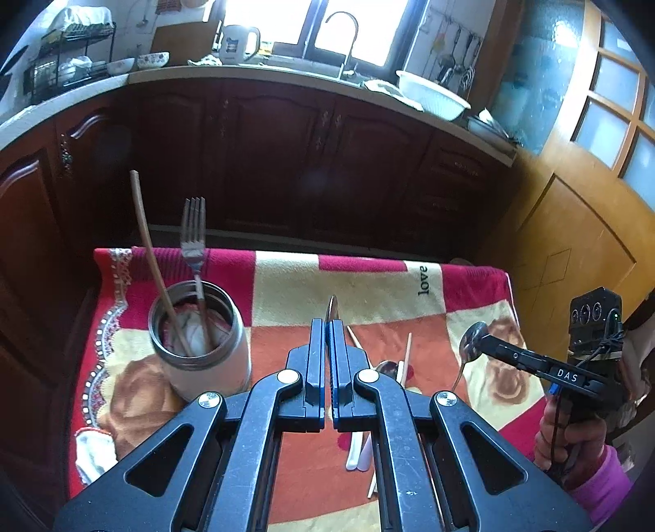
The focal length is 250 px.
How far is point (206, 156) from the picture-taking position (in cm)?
83.5

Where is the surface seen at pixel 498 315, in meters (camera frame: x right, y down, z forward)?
(0.394, 0.107, 0.468)

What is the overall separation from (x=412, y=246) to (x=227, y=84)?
1153mm

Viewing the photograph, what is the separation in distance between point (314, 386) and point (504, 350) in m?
0.202

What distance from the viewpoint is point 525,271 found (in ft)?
2.924

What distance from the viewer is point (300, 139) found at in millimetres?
848

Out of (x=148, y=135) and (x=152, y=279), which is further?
(x=148, y=135)

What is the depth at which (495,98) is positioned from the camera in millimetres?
1023

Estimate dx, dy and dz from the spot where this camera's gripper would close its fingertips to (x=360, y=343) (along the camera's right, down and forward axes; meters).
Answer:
(0.055, 0.078, 0.234)

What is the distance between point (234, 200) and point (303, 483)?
1.027 m

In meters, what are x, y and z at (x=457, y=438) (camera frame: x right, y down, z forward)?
(0.034, 0.044, 0.047)

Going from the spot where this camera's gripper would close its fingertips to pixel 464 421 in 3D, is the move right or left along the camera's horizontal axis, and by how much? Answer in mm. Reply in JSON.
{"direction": "right", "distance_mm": 40}

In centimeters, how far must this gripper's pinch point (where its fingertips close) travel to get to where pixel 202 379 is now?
13.5

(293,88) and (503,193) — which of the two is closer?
(293,88)

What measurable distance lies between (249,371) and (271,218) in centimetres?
91.4

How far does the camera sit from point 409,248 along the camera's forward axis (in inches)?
51.51

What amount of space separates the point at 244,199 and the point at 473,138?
1033mm

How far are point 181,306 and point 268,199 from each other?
2.886 ft

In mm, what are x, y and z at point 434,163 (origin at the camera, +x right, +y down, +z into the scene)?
(478, -452, 949)

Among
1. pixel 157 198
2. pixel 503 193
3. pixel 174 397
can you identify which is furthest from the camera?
pixel 503 193

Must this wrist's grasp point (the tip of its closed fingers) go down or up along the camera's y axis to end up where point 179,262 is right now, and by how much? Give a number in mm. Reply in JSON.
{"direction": "up", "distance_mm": 42}

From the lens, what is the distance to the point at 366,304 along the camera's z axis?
1.303ft

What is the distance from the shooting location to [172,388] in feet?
0.797

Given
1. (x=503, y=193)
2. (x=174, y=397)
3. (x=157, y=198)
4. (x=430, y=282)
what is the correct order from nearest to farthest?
1. (x=174, y=397)
2. (x=430, y=282)
3. (x=157, y=198)
4. (x=503, y=193)

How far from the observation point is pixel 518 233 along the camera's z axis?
3.059 feet

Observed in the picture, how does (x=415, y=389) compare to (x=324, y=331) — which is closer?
(x=324, y=331)

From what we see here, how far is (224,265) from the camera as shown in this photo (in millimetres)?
341
